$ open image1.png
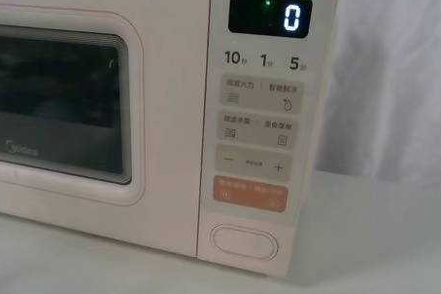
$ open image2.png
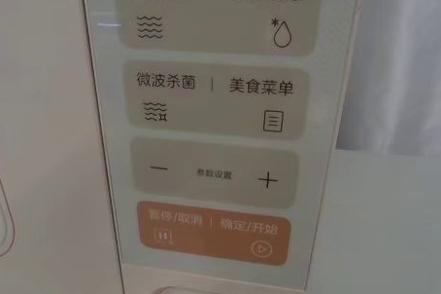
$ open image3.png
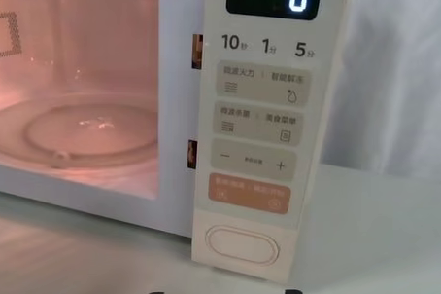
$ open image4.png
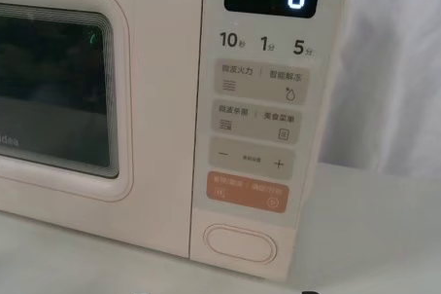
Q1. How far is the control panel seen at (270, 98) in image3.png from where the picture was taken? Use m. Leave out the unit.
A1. 0.242

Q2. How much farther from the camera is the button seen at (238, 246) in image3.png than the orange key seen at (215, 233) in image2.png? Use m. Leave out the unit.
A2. 0.153

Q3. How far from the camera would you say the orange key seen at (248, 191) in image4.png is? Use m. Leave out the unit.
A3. 0.276

